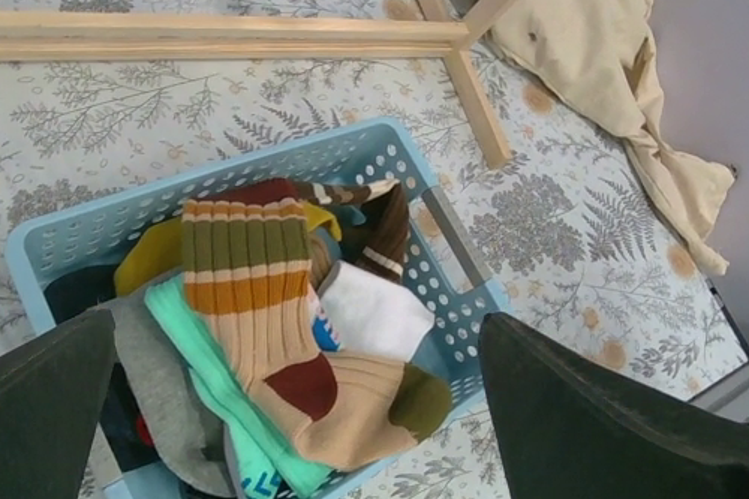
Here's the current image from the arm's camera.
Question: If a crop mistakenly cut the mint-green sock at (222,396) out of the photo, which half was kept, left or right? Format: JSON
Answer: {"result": "right"}

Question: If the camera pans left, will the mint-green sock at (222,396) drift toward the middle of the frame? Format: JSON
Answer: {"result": "yes"}

